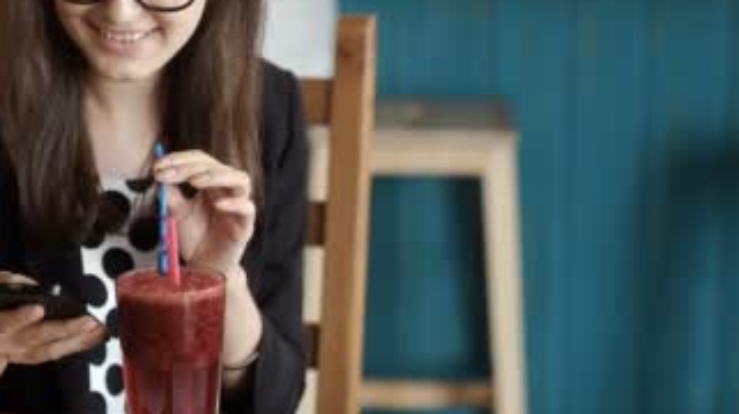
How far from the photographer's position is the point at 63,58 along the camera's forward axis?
4.98 feet

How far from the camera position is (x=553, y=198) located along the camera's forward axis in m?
3.01

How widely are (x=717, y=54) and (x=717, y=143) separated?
15cm

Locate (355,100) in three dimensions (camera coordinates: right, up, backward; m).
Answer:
(-0.01, 0.09, -1.46)

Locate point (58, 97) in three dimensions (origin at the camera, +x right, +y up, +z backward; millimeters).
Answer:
(-266, 93, -1504)

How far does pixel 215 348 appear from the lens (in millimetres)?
1161

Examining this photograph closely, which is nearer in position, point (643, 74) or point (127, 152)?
point (127, 152)

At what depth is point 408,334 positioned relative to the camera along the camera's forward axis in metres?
3.13

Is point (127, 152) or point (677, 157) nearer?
point (127, 152)

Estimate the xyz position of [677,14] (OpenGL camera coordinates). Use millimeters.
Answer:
(506, 315, -2896)

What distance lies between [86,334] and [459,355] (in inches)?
78.1

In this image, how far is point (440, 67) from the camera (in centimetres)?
301

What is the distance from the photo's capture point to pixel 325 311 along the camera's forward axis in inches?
56.8

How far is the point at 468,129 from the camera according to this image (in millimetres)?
2628

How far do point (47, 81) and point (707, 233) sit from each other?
1.68 meters

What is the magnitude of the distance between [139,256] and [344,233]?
0.21 meters

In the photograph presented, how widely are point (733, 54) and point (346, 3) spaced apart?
653mm

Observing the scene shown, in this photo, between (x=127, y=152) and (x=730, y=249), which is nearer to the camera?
(x=127, y=152)

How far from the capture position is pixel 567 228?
9.90 ft

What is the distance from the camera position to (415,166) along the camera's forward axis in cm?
260

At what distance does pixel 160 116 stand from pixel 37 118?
115 millimetres
